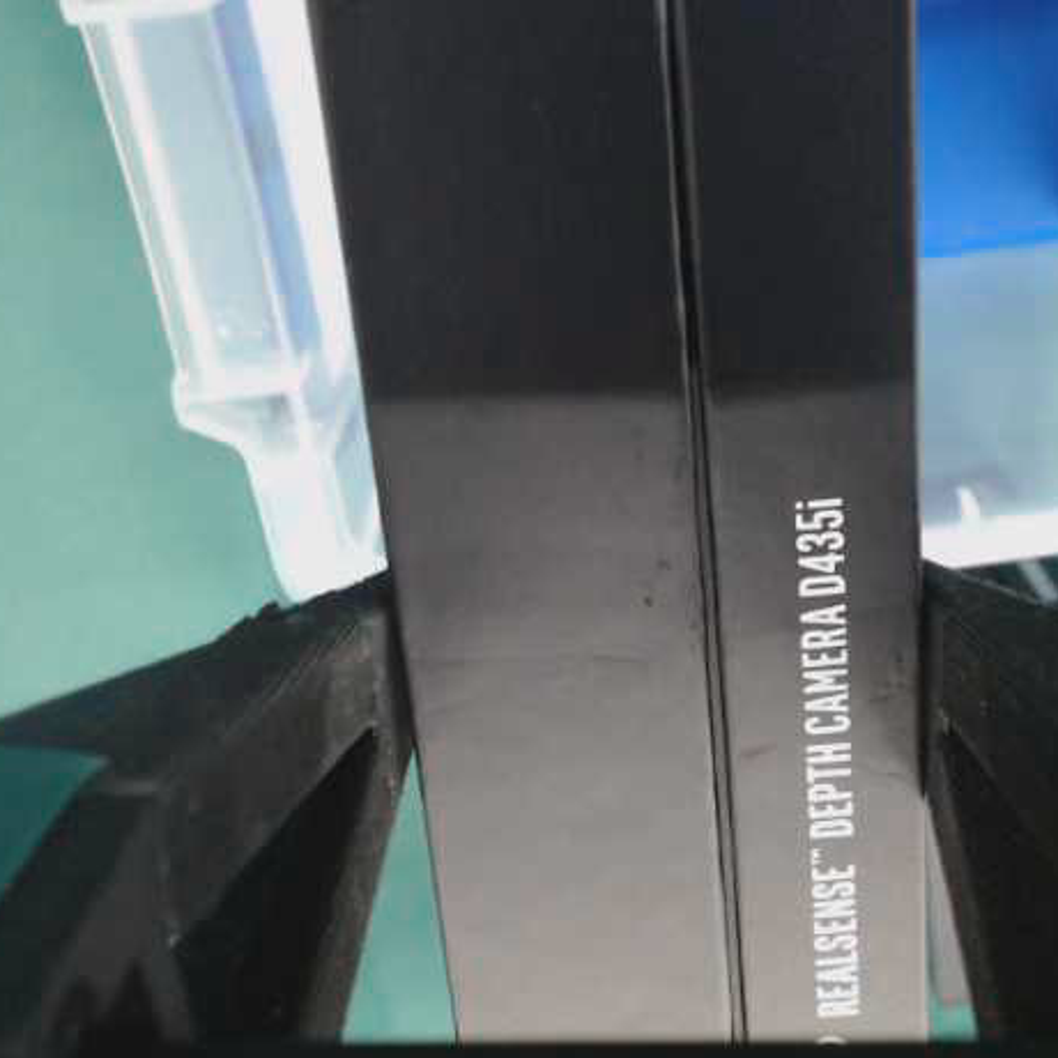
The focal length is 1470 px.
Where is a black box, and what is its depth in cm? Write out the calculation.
Location: (629, 212)
Edges: (384, 522), (913, 515)
Span in pixels = sqrt((913 - 384)**2 + (522 - 515)**2) = 529 px
True span ~ 5.3 cm
Distance = focal length * true span / span in pixels = 1470 * 5.3 / 529 = 14.7 cm
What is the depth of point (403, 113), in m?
0.13
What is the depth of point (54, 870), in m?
0.09
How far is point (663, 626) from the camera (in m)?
0.15
